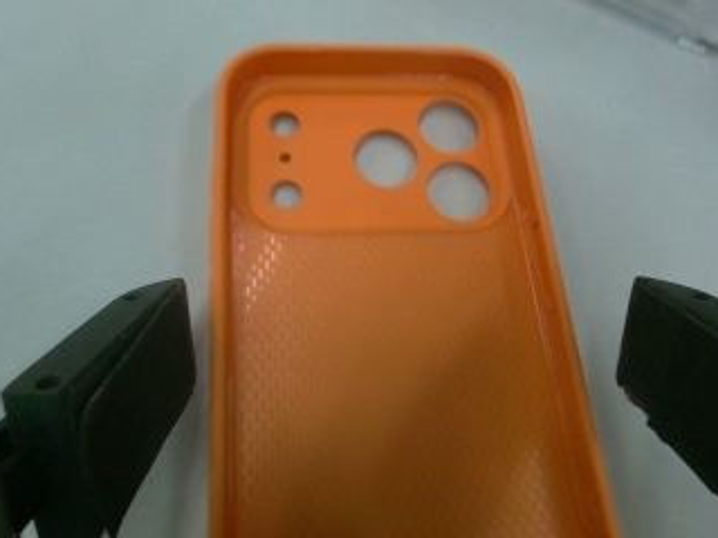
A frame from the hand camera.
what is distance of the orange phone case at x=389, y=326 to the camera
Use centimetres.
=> 11.2 centimetres
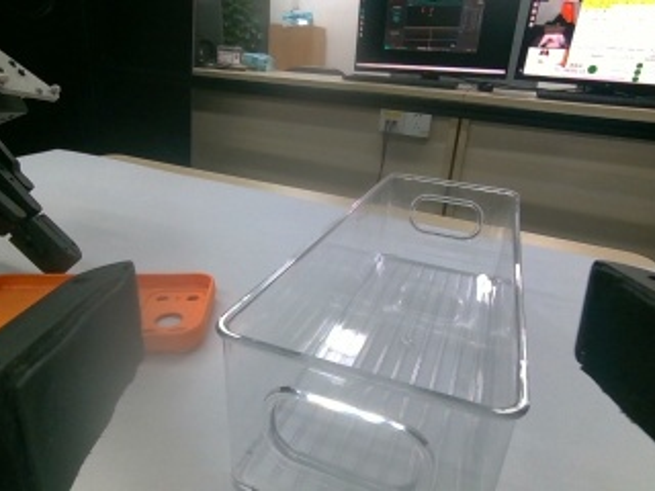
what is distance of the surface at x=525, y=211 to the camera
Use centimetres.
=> 149.6 centimetres
